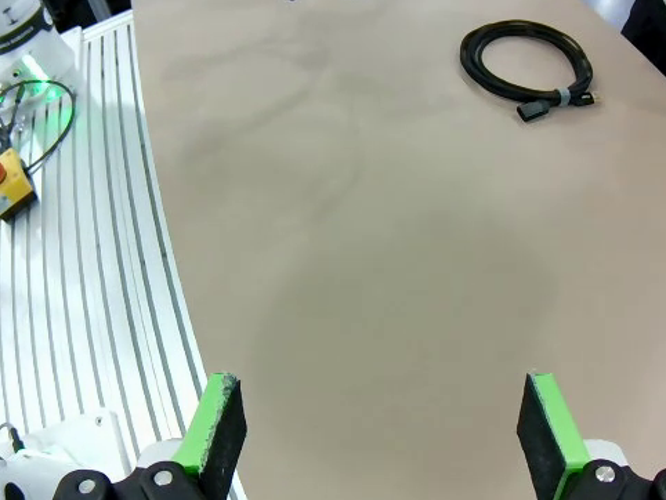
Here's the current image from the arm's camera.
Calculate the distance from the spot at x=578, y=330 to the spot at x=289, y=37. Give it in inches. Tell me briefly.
I'd say 18.0 inches.
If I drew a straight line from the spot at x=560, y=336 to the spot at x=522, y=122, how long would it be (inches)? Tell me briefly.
Best guess: 9.0 inches.
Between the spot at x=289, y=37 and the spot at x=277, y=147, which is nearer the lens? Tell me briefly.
The spot at x=277, y=147 sits closer.
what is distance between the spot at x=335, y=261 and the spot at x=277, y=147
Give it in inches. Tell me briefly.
About 5.6 inches apart.
